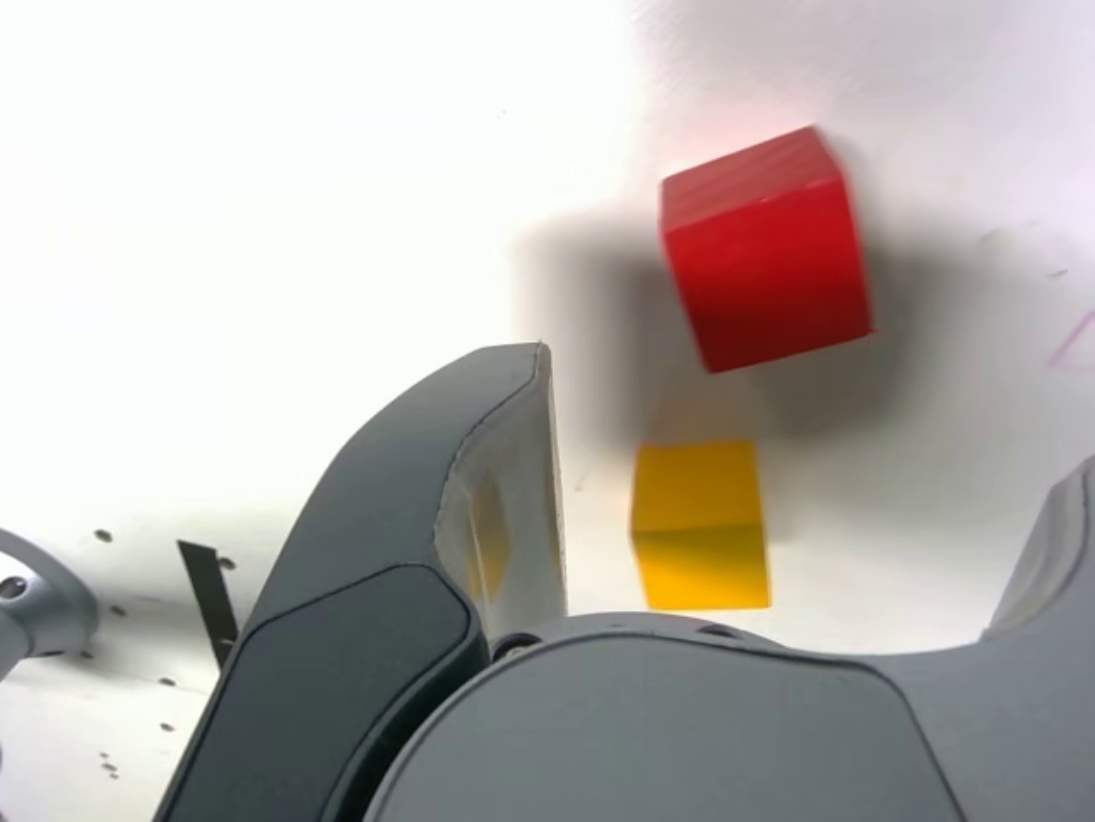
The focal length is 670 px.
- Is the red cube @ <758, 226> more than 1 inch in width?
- yes
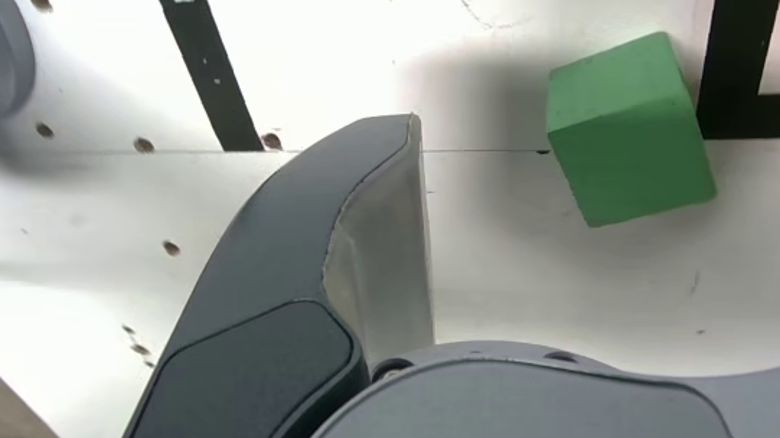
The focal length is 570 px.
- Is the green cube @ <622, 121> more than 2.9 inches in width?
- no
